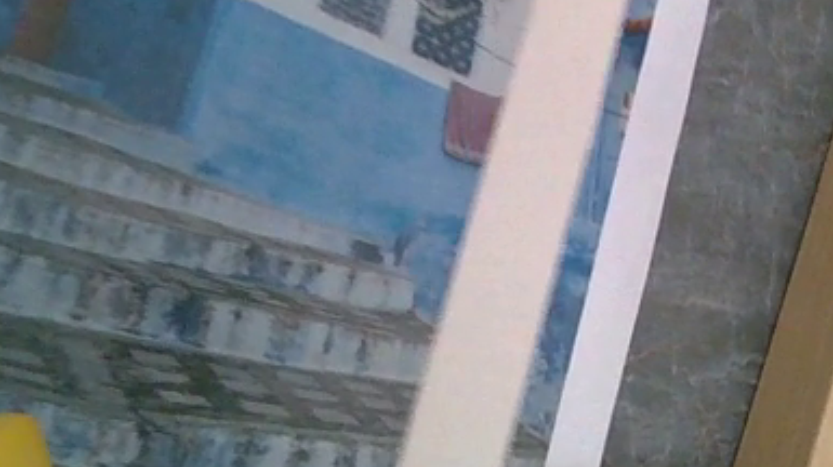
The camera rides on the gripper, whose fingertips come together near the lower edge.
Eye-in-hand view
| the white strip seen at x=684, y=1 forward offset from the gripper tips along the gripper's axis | 0.170 metres |
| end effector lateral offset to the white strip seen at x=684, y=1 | right 0.062 metres |
